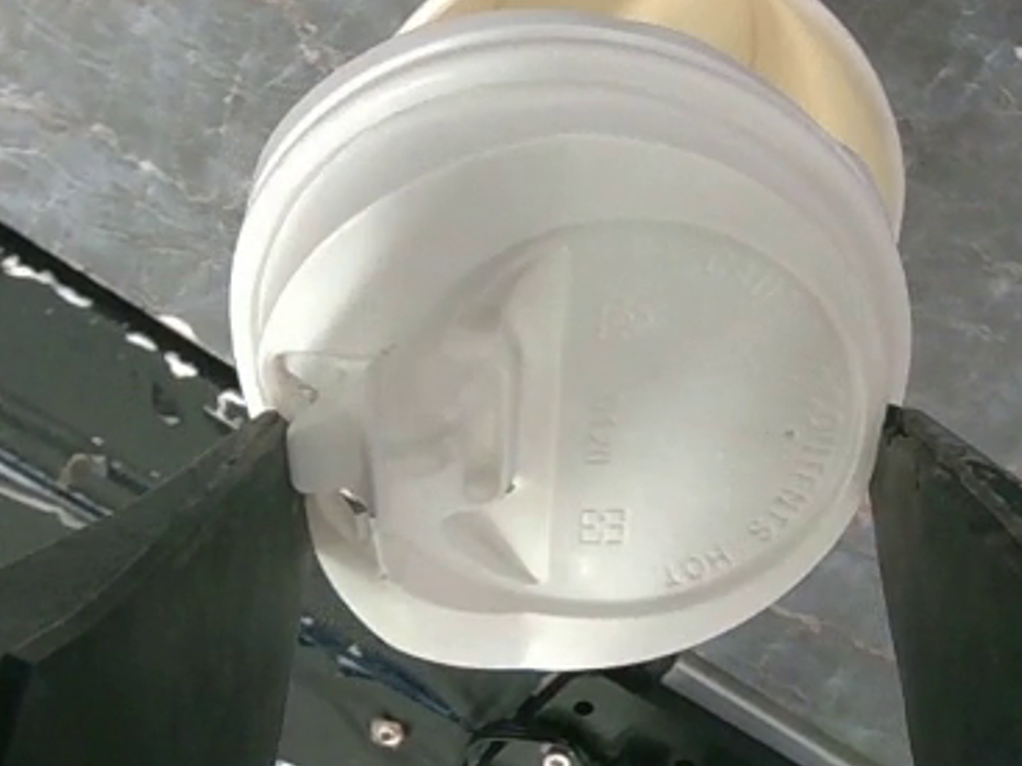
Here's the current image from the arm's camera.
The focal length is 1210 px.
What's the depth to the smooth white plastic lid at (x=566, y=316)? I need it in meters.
The smooth white plastic lid at (x=566, y=316) appears at a camera distance of 0.135m.
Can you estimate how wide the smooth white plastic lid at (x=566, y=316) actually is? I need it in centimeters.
The smooth white plastic lid at (x=566, y=316) has a width of 7.9cm.
